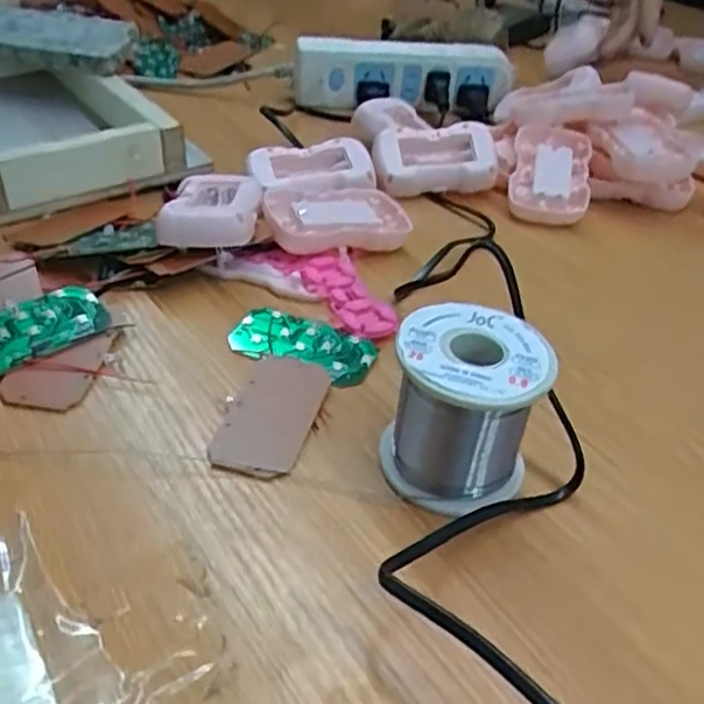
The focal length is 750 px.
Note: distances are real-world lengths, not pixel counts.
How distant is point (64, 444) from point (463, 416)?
0.169 m

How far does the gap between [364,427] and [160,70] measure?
1.614 feet

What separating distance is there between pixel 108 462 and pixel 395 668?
14.5 centimetres

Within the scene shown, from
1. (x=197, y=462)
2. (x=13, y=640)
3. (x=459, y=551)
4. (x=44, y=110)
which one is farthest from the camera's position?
(x=44, y=110)

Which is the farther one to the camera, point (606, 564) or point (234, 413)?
point (234, 413)

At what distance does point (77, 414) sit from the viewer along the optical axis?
1.110 ft

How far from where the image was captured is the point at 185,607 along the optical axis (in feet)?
0.871

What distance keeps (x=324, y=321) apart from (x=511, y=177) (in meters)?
0.215

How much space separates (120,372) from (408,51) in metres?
0.433

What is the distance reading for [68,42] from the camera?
23.10 inches

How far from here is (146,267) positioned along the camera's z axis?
419mm

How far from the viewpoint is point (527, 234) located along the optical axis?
51.1 centimetres

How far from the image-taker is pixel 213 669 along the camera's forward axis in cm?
24.7

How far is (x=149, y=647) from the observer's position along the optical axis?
0.251 meters

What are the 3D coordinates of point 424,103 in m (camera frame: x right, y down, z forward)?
(0.065, -0.221, 0.667)

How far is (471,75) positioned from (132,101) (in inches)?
11.52

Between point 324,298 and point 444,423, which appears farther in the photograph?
point 324,298

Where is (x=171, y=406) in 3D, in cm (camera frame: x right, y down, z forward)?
(-8.2, 2.5, 34.4)

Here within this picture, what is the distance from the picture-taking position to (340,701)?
0.792ft

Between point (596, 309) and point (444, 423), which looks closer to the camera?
point (444, 423)

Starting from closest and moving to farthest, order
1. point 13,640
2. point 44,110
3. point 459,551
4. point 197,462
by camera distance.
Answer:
point 13,640
point 459,551
point 197,462
point 44,110

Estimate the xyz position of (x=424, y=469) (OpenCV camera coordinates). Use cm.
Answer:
(3.0, 4.9, 31.4)

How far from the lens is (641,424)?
0.358m
